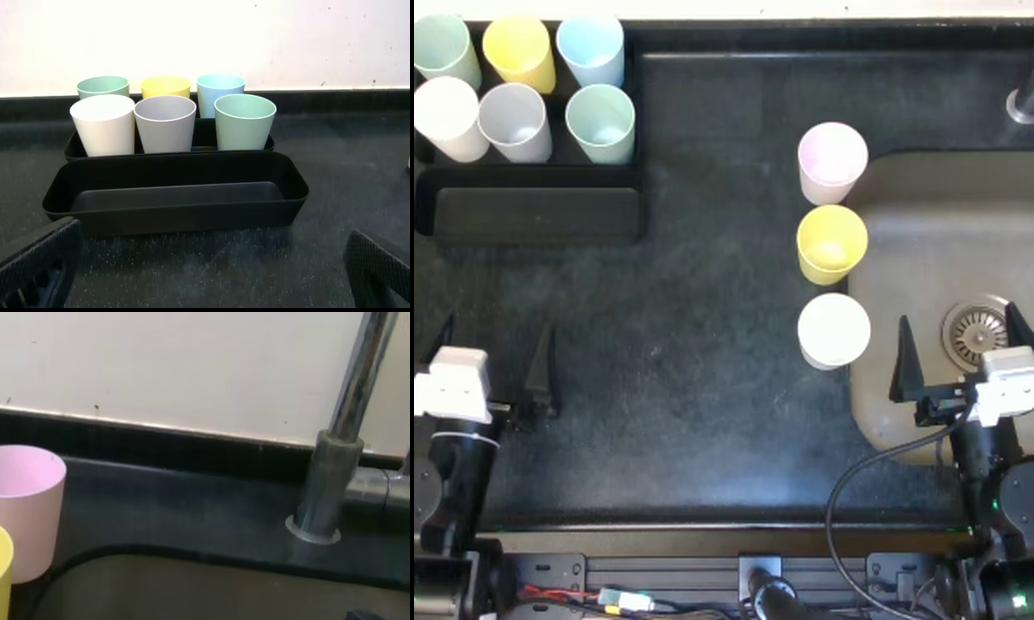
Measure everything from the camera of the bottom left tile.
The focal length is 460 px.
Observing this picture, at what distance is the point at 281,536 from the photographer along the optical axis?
1.436 ft

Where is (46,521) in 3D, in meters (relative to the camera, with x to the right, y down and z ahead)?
(-0.110, 0.039, 0.306)

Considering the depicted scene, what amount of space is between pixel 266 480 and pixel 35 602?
0.29 m

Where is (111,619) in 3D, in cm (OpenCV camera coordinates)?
(-7.0, 11.5, 33.7)

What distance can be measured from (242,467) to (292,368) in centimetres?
11.4

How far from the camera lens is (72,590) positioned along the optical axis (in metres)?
0.35

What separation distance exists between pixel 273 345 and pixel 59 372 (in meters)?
0.22

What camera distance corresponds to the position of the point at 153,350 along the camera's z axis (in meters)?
0.47

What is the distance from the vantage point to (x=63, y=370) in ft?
1.55

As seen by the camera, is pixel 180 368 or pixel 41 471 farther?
pixel 180 368

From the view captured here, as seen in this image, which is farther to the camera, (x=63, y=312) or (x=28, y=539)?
(x=63, y=312)

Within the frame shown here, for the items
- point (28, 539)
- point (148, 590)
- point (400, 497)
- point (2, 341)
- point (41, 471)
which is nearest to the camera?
point (28, 539)

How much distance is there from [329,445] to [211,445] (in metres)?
0.14

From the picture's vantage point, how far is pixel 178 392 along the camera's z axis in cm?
49.1

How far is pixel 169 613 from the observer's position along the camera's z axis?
355 millimetres

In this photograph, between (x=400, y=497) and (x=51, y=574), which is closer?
(x=51, y=574)

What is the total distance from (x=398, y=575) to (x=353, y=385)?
16.2cm

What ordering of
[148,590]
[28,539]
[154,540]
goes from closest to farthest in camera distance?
[28,539] → [148,590] → [154,540]

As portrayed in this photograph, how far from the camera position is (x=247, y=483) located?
517mm

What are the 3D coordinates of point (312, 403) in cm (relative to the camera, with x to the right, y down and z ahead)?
(10.8, -6.5, 50.4)

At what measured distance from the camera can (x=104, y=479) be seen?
478 mm

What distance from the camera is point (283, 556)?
16.18 inches

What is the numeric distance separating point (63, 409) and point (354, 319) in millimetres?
306
